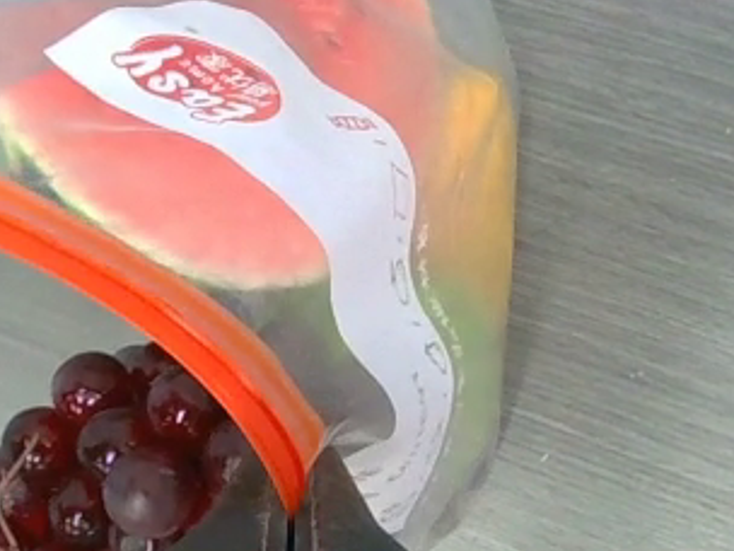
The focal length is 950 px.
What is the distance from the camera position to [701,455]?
37.0 cm

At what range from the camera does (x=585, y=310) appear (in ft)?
1.248

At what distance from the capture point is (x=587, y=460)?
0.376 meters

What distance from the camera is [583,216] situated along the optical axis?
383mm

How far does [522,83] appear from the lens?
0.390 metres

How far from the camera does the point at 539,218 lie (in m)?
0.385

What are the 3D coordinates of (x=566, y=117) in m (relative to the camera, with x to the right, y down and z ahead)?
(0.078, -0.062, 0.386)

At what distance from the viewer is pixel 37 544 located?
22.3 cm

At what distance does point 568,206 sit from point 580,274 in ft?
0.089

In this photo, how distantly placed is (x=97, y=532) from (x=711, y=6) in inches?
11.85

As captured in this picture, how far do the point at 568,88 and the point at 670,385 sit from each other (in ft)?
0.404

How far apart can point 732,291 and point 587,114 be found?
3.47 inches

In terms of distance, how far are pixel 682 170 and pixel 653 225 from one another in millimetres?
24

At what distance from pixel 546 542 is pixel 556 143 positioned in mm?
158

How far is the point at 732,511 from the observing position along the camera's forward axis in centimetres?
36.6

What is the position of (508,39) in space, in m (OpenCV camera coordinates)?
(0.056, -0.094, 0.392)

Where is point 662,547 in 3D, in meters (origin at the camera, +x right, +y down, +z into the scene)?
(0.115, 0.106, 0.370)

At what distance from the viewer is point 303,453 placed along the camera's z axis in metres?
0.128
